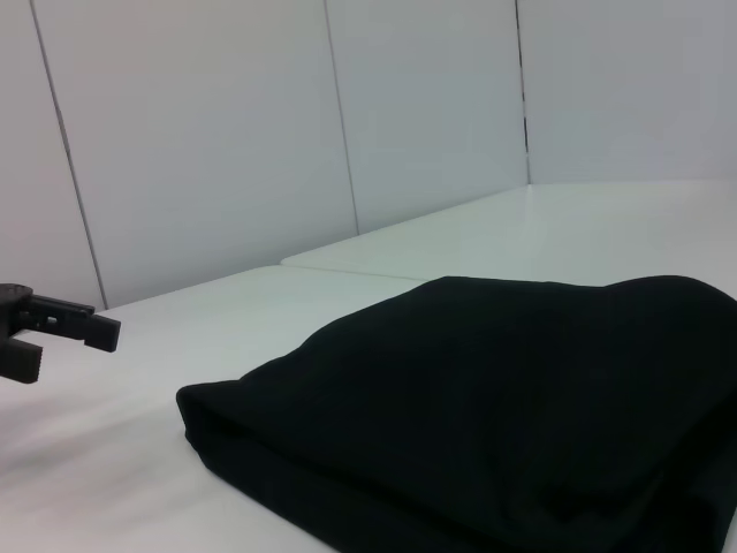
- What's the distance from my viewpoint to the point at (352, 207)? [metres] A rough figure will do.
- About 1.07 m from the camera.
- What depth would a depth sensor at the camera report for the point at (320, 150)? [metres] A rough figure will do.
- I'd estimate 1.02 m.
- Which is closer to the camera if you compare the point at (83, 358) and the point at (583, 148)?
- The point at (83, 358), I think.
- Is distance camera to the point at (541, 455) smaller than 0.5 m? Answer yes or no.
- Yes.
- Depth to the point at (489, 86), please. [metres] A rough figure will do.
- That's 1.20 m.
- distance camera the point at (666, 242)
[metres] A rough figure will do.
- About 0.73 m.
